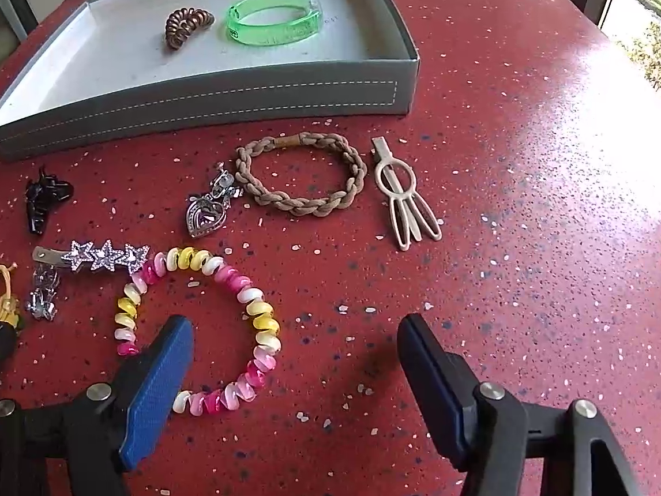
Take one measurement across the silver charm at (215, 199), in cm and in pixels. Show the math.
Actual span ≈ 3.1 cm
Edges: (188, 231), (234, 179)
Span in the image = √((234 − 188)² + (231 − 179)²) = 69 px
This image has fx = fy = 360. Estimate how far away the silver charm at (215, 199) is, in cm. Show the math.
Distance = focal length × actual span / span in the image = 360 × 3.1 / 69 = 16.2 cm
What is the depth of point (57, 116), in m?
0.171
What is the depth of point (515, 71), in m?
0.203
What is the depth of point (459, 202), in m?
0.153
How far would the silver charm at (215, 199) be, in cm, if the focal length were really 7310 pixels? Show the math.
Distance = focal length × actual span / span in the image = 7310 × 3.1 / 69 = 328.4 cm
